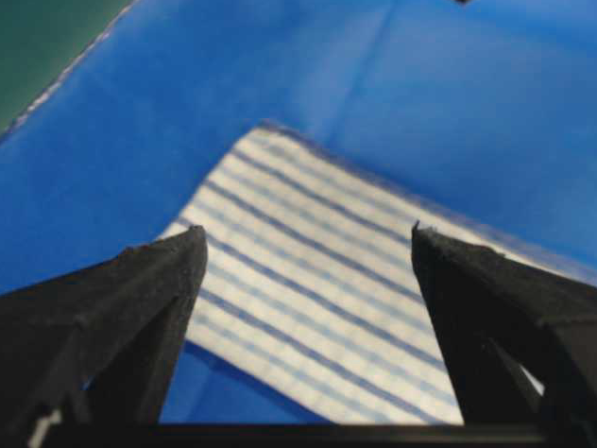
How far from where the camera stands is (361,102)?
399 mm

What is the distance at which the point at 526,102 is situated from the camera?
409 millimetres

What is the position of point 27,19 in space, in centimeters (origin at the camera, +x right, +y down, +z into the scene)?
(-20.9, -15.8, 45.8)

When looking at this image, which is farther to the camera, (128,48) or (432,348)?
(128,48)

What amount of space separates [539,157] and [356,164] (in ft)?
0.385

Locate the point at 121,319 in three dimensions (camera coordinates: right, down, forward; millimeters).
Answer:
(-28, 15, 93)

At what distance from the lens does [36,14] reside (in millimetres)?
462

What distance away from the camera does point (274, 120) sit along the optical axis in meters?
0.383

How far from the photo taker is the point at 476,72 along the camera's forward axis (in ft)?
1.396

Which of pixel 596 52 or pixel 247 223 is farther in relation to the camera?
pixel 596 52

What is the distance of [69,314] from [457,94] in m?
0.369

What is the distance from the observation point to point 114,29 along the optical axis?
1.429ft

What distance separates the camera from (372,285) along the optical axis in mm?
314

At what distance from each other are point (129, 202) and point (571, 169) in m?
0.267

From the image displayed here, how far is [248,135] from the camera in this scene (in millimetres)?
369

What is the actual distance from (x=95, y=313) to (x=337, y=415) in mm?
210

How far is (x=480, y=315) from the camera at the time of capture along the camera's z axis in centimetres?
11.0

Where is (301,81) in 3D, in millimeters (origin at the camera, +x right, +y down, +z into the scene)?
(2, -96, 407)

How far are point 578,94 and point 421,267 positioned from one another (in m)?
0.330

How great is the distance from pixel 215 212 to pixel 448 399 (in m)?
0.154
